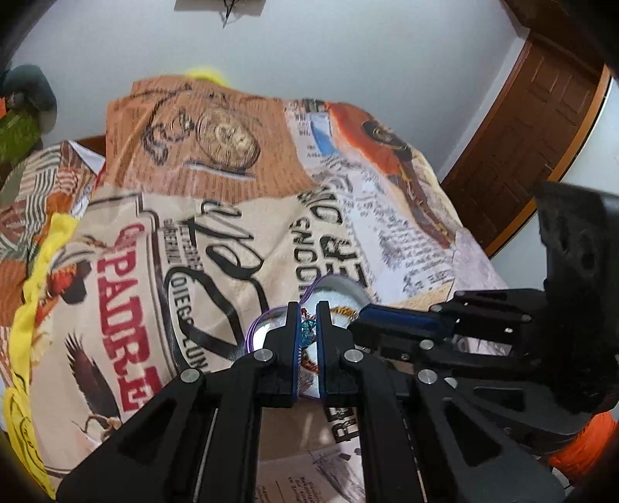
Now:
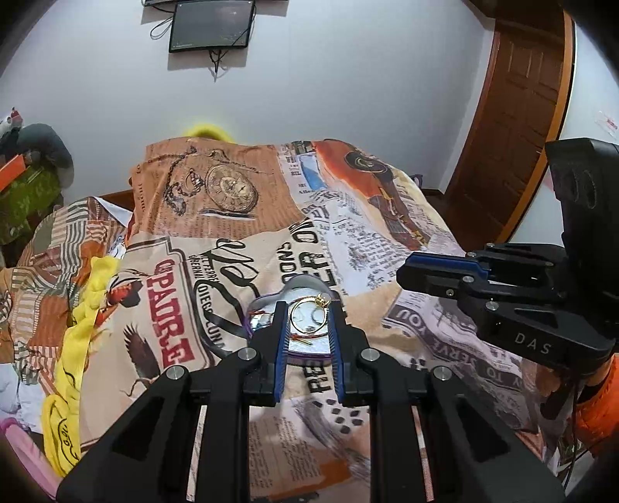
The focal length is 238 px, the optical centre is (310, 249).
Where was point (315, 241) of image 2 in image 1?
[339, 221]
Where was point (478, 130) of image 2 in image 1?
[488, 129]
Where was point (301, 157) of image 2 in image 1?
[312, 116]
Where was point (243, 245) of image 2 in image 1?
[238, 213]
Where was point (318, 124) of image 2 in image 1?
[327, 89]
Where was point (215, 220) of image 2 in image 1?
[203, 176]
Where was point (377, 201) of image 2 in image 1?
[396, 181]
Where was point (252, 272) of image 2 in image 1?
[253, 258]
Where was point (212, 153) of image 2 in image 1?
[211, 94]
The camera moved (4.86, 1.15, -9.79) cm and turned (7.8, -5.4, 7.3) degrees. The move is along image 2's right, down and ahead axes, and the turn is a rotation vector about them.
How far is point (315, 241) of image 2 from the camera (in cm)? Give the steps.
In image 1: (339, 221)
Lens distortion: small
Corrected for the turn = (339, 221) rotated by (-7.8, 5.4, -7.3) degrees = (360, 248)
Shift in x = 360 - 315 = 45 px
Pixels from centre = 360 - 310 = 50 px
Depth = (focal length · move right - pixels from centre · move ahead) / shift = (238 · 4.86 - 50 · (-9.79)) / 45 = (1156.68 - (-489.5)) / 45 = 1646.18 / 45 = 36.6 cm
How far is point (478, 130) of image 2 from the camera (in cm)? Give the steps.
In image 1: (488, 129)
Lens distortion: too large to triangulate
Estimated depth ≈ 149.6 cm
